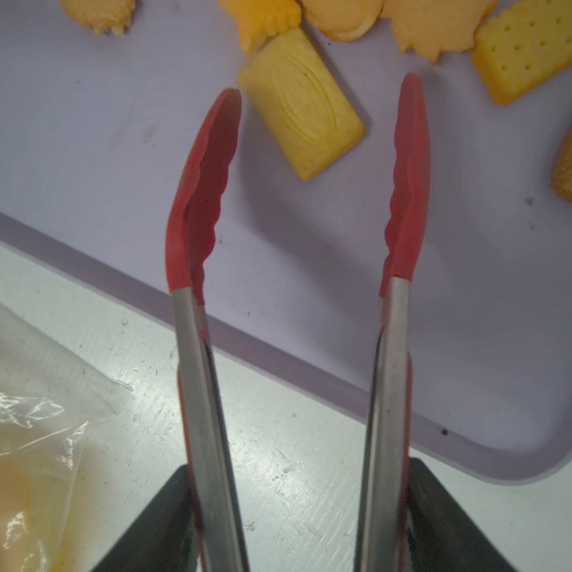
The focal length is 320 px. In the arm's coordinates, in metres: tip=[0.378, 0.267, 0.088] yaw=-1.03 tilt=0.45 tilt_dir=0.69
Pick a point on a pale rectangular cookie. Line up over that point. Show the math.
Pale rectangular cookie: at (301, 101)
Where the gripper would land: (290, 401)
Gap right in the image: about 0.004 m
Gap up in the image: about 0.127 m
Image right, in the arm's axes = (cos(yaw), sin(yaw)) = (cos(-1.03), sin(-1.03)) = (0.515, -0.857)
Image up, in the arm's axes = (-sin(yaw), cos(yaw)) = (0.857, 0.515)
Move = gap right * image right + gap up * image up = 0.004 * (0.515, -0.857) + 0.127 * (0.857, 0.515) = (0.111, 0.062) m
Target = tip + move = (0.378, 0.267) + (0.111, 0.062) = (0.489, 0.329) m
Distance to move = sqrt(0.111^2 + 0.062^2) = 0.127 m
Lined up before the move (within 0.02 m)? 0.127 >= 0.02, so no
